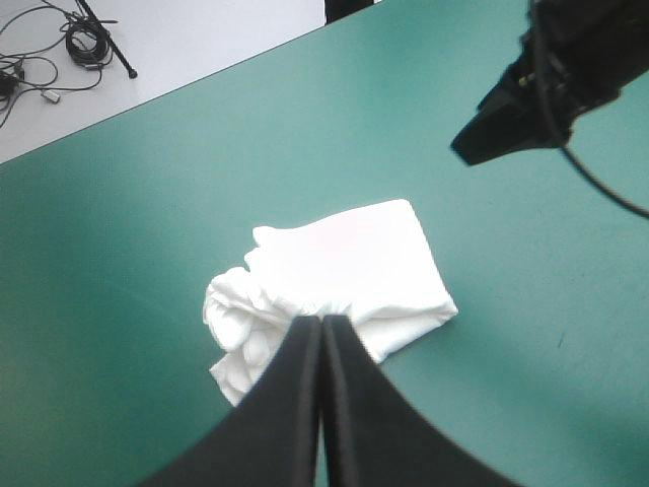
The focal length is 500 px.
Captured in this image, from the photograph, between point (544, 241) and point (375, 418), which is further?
point (544, 241)

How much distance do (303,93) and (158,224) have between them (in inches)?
9.87

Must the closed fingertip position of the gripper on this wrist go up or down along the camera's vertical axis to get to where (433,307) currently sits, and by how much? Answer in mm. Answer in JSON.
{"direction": "down", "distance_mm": 52}

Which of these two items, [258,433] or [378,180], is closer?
[258,433]

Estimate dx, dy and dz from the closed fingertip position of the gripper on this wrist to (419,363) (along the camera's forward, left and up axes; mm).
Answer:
(349, -90, -104)

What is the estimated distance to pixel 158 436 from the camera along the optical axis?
0.45 m

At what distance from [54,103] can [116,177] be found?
1.58m

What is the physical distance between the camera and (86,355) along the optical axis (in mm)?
495

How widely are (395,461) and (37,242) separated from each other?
1.959 ft

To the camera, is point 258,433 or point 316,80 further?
point 316,80

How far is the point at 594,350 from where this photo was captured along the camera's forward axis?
0.47 meters

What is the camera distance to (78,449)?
0.45 m

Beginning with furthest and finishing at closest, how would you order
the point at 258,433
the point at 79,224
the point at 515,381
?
the point at 79,224, the point at 515,381, the point at 258,433

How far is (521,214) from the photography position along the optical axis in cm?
54.6

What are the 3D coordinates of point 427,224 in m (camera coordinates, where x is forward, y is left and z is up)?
(0.546, -0.116, -0.007)

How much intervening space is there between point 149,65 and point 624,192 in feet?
6.10

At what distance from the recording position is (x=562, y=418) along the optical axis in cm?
43.9

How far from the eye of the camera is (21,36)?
215.2 cm

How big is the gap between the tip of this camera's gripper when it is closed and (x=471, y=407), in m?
0.38

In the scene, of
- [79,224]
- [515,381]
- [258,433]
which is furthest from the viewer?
[79,224]

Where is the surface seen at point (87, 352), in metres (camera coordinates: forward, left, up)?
(0.497, 0.228, -0.132)

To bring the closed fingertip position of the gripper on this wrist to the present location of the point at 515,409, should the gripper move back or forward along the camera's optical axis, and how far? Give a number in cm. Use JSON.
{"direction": "forward", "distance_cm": 32.4}

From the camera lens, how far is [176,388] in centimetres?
47.4

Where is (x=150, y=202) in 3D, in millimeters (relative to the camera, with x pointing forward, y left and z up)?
(583, 197, 19)

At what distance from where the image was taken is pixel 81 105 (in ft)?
6.30

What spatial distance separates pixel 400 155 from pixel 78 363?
1.338ft

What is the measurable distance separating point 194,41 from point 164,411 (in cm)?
186.7
